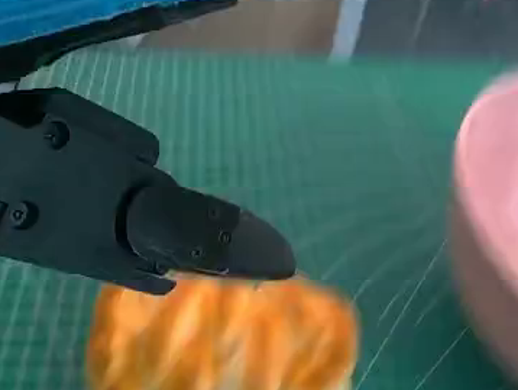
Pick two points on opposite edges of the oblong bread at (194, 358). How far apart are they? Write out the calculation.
Physical size ≈ 10.6 cm
Edge pixels: (85, 357), (356, 360)
Apparent size = √((356 − 85)² + (360 − 357)²) = 271 px
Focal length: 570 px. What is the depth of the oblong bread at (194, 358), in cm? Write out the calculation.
Distance from the camera = focal length × physical size / apparent size = 570 × 10.6 / 271 = 22.3 cm
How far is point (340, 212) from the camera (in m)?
0.328
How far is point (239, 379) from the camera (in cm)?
21.2
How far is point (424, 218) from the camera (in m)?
0.331
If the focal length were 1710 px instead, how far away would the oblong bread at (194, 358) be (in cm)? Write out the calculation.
Distance from the camera = focal length × physical size / apparent size = 1710 × 10.6 / 271 = 66.9 cm
